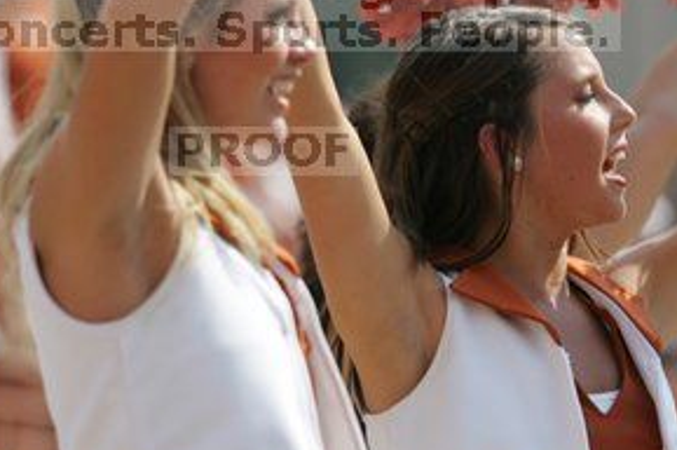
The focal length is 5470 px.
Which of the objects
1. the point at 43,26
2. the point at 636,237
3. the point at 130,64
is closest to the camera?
the point at 130,64

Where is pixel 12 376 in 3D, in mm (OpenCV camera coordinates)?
(-940, 436, 15787)

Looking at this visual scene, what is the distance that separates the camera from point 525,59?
6.59 meters

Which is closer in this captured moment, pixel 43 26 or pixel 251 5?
pixel 251 5

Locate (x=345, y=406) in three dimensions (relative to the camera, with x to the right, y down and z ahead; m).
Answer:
(0.01, 0.22, 6.67)

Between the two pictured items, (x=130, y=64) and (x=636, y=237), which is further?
(x=636, y=237)

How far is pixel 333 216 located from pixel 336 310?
203 mm

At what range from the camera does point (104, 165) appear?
579cm

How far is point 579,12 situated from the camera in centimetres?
734

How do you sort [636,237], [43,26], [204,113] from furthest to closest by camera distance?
[43,26] → [636,237] → [204,113]

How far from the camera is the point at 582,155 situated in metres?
6.54

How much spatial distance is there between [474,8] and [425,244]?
388 mm

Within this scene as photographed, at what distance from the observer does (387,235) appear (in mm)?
6175

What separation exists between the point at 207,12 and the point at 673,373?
18.3m

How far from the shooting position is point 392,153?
22.1 ft

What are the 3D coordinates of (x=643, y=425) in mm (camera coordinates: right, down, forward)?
(361, 237, 6482)

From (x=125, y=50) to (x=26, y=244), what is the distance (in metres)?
0.63

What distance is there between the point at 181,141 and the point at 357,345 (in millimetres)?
447

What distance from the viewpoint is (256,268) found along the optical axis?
6562 millimetres

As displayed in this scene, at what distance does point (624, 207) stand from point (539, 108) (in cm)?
17

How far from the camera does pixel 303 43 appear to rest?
6.05 m

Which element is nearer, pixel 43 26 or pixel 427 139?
pixel 427 139

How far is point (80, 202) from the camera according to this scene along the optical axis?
5882mm
